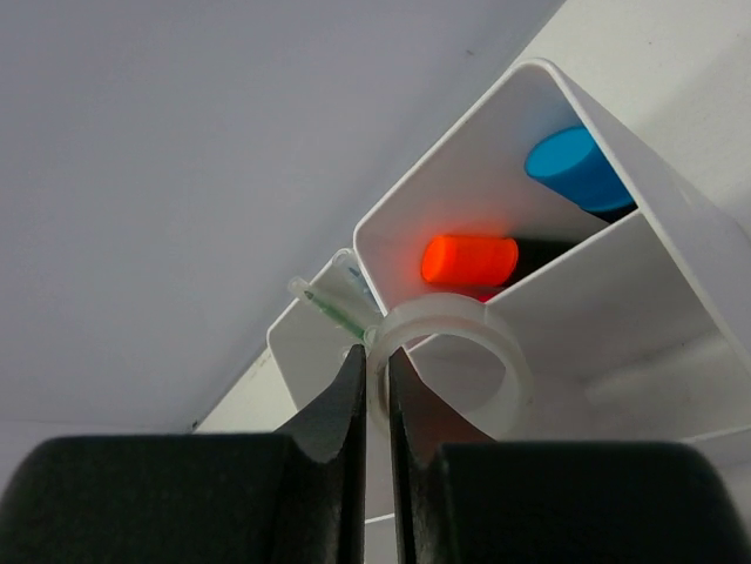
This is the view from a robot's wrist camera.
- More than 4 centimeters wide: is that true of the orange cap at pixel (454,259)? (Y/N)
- N
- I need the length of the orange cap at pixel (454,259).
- Around 3.8 centimeters
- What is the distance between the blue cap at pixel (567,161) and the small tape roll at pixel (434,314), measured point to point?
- Around 6.2 centimeters
